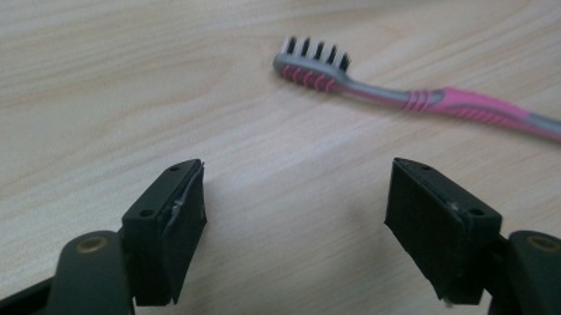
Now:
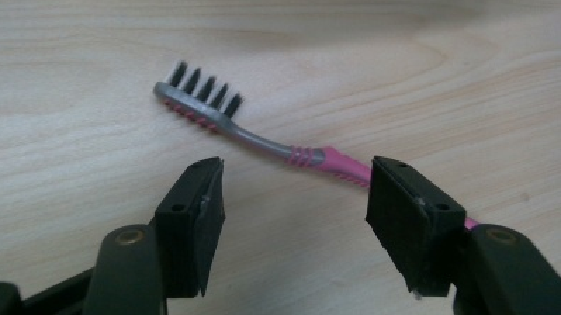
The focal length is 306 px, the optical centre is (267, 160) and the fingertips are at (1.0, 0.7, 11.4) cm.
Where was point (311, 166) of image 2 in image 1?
[430, 107]
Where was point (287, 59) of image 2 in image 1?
[375, 27]
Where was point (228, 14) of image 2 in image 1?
[316, 2]
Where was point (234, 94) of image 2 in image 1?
[343, 53]
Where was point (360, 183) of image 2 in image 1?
[492, 120]
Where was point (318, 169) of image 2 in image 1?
[439, 109]
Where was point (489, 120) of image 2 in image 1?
out of view
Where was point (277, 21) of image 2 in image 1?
out of view
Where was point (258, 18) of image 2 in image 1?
[342, 0]
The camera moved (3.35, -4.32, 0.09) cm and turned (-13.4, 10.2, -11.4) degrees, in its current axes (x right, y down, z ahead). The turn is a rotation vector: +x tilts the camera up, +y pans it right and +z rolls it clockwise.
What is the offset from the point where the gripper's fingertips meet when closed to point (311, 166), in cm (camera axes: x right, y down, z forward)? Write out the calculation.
Same point in image 1: (430, 107)
Lens distortion: small
Without the rotation = (430, 107) rotated by (13.4, -10.2, 11.4) degrees = (386, 65)
Shift in y = 65 - 166 = -101 px
Pixels from centre = 65 - 160 = -95 px
Depth = (focal length * move down - pixels from centre * move ahead) / shift = (306 * (-4.32) - (-95) * 0.09) / (-101) = (-1321.92 - (-8.55)) / (-101) = -1313.37 / (-101) = 13.0 cm
Right of the camera = (x - centre x) * depth / focal length = (311 - 267) * 13.0 / 306 = 1.9 cm
Down from the camera = (y - centre y) * depth / focal length = (166 - 160) * 13.0 / 306 = 0.3 cm
Offset = (right, down, depth) - fingertips = (1.9, 0.3, 13.0) - (1.0, 0.7, 11.4) = (0.9, -0.4, 1.6) cm
Is that point where the fingertips would close? no
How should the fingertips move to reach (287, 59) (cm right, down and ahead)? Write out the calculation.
Same point in image 1: (375, 27)
Lens distortion: small
Without the rotation = (375, 27) rotated by (13.4, -10.2, 11.4) degrees = (360, -36)
Shift in y = -36 - 59 = -95 px
Pixels from centre = -36 - 160 = -196 px
Depth = (focal length * move down - pixels from centre * move ahead) / shift = (306 * (-4.32) - (-196) * 0.09) / (-95) = (-1321.92 - (-17.64)) / (-95) = -1304.28 / (-95) = 13.7 cm
Right of the camera = (x - centre x) * depth / focal length = (287 - 267) * 13.7 / 306 = 0.9 cm
Down from the camera = (y - centre y) * depth / focal length = (59 - 160) * 13.7 / 306 = -4.5 cm
Offset = (right, down, depth) - fingertips = (0.9, -4.5, 13.7) - (1.0, 0.7, 11.4) = (-0.1, -5.2, 2.3) cm
Is that point where the fingertips would close? no
